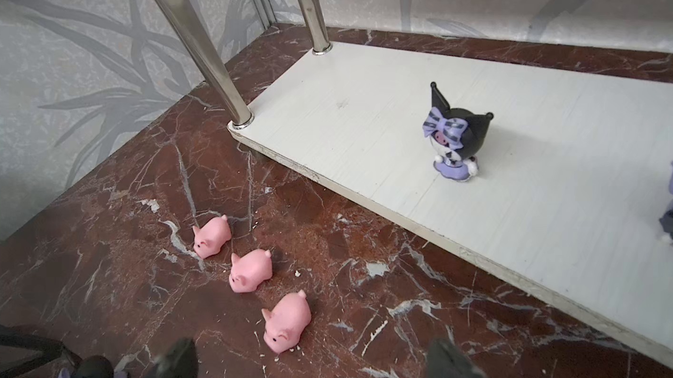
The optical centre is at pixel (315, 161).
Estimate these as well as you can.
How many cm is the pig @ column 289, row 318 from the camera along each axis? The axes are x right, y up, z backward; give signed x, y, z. (-1.5, -11.7, -26.8)
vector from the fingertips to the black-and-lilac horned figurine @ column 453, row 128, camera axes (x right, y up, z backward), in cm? (10.0, 7.6, -12.2)
